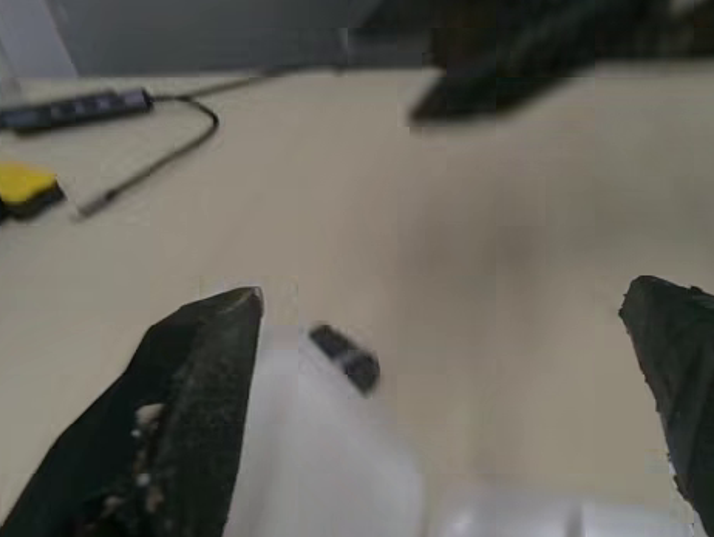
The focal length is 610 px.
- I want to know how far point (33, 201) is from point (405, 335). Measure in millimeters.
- Close to 336mm.
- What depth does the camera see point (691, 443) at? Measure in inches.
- About 3.2in.
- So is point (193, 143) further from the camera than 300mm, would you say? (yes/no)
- yes
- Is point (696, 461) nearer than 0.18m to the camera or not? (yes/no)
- yes
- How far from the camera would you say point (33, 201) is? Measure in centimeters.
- About 48.4cm.
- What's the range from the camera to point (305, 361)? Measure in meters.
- 0.179m.
